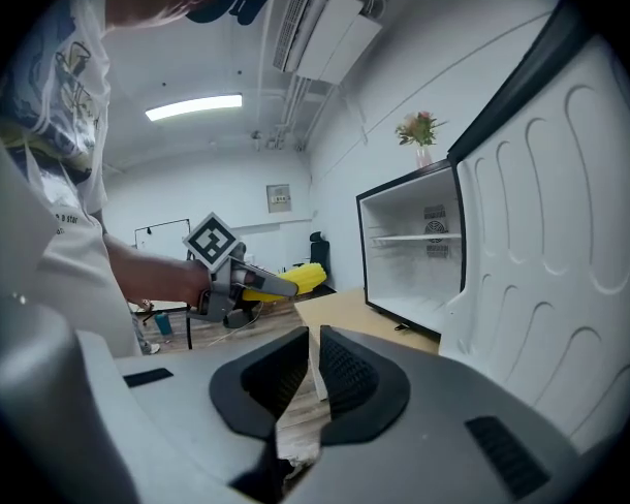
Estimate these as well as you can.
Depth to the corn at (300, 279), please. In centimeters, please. 27cm
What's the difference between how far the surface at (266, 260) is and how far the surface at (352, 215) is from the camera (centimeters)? 101cm
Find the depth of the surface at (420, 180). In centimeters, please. 34cm
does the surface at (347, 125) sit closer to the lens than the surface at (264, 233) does yep
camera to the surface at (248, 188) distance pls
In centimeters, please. 270cm
